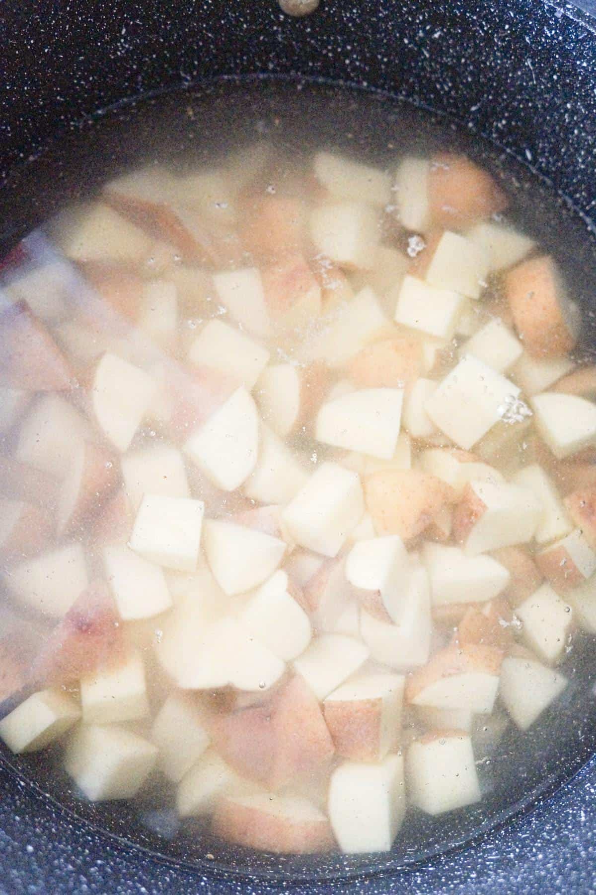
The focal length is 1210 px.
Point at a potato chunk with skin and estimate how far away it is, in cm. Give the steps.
Pixel: (541, 308)
Edges: (526, 261), (557, 356)
Span in the image = sqrt((557 - 526)**2 + (356 - 261)**2) = 100 px
Actual span ~ 3.0 cm
Depth = focal length * actual span / span in the image = 1210 * 3.0 / 100 = 36.3 cm
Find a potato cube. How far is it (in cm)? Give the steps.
Pixel: (470, 401)
Edges: (442, 431), (496, 372)
Span in the image = sqrt((496 - 442)**2 + (431 - 372)**2) = 80 px
Actual span ~ 2.3 cm
Depth = focal length * actual span / span in the image = 1210 * 2.3 / 80 = 34.8 cm
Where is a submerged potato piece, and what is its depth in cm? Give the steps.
Pixel: (275, 737)
Edges: (213, 743), (329, 732)
Span in the image = sqrt((329 - 213)**2 + (743 - 732)**2) = 117 px
Actual span ~ 3.1 cm
Depth = focal length * actual span / span in the image = 1210 * 3.1 / 117 = 32.1 cm
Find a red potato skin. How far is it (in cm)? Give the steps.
Pixel: (269, 831)
Edges: (212, 818), (334, 843)
Span in the image = sqrt((334 - 212)**2 + (843 - 818)**2) = 125 px
Actual span ~ 3.3 cm
Depth = focal length * actual span / span in the image = 1210 * 3.3 / 125 = 31.9 cm
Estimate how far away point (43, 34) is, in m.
0.363
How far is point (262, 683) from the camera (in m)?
0.324
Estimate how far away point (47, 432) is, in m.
0.345
